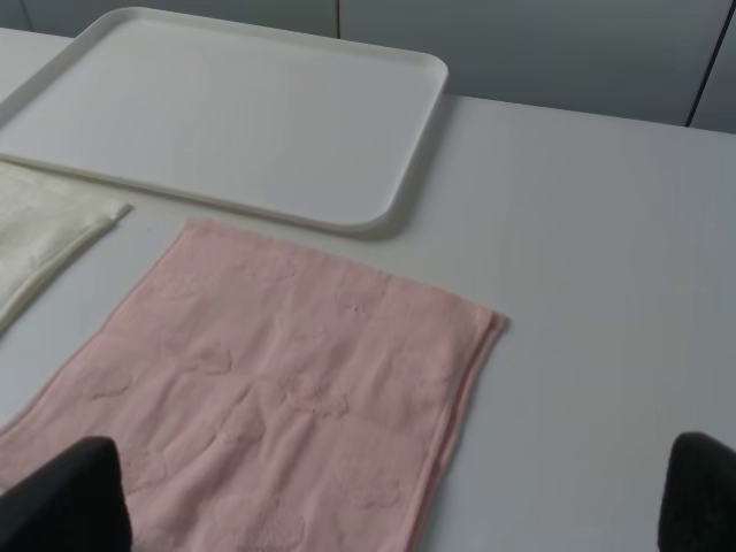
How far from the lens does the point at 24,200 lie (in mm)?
567

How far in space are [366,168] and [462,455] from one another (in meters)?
0.276

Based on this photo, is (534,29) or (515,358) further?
(534,29)

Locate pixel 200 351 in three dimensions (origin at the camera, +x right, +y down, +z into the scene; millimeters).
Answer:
(-109, 46, 458)

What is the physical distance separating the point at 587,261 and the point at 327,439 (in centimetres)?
24.2

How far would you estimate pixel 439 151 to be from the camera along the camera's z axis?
0.612 m

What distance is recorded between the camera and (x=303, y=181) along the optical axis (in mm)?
582

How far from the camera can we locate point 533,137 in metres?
0.625

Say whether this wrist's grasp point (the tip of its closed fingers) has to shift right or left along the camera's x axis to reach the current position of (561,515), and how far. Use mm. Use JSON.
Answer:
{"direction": "right", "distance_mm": 103}

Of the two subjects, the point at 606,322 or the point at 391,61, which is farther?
the point at 391,61

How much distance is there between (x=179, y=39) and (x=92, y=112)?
5.79 inches

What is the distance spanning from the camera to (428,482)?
0.394 m

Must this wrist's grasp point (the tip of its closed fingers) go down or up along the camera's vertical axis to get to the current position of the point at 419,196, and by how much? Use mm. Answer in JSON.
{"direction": "up", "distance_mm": 101}

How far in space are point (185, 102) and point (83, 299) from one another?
0.249 m

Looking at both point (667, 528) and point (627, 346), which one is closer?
point (667, 528)

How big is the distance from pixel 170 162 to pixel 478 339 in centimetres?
31.3

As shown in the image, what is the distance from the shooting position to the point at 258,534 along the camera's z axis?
1.228 feet

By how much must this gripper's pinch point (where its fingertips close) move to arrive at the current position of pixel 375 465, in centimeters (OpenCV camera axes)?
(0.1, 7.5, 28.0)

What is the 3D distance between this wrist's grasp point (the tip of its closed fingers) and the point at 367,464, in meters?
0.291

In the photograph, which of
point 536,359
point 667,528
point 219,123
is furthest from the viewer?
point 219,123

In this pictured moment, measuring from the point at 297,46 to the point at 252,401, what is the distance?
0.439 m

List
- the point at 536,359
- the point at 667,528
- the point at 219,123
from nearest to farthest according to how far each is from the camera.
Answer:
the point at 667,528 → the point at 536,359 → the point at 219,123

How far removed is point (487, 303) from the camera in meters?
0.491

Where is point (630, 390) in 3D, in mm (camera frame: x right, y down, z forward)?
(167, 69, 441)

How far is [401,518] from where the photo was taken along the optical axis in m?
0.380

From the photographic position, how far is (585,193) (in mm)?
571

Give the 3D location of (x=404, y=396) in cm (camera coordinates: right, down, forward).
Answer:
(2.4, 7.1, 43.1)
